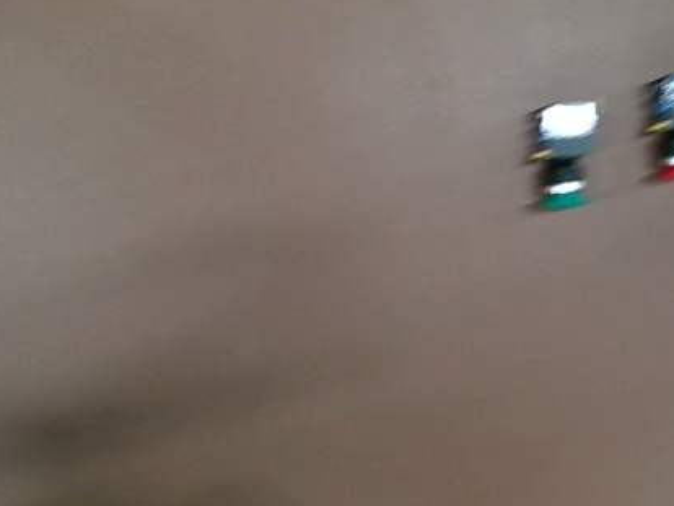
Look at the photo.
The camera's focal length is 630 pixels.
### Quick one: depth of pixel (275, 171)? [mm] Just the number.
505

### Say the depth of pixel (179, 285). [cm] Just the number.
52.0

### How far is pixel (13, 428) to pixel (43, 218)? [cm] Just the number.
18.1

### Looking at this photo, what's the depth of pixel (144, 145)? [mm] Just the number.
504

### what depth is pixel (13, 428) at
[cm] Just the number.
53.8

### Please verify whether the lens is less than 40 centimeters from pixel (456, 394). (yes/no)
No

